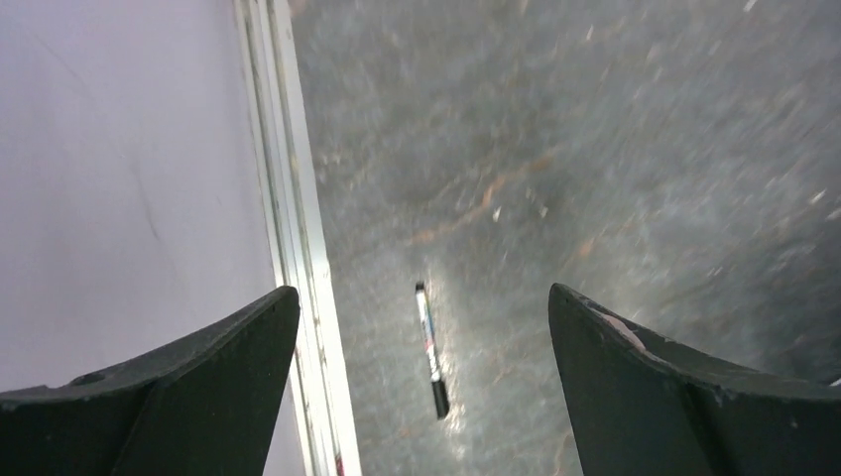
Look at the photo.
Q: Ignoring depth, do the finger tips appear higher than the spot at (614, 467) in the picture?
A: yes
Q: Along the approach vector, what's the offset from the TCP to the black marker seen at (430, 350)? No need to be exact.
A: 12 centimetres
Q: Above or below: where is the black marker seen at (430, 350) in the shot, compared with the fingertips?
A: below
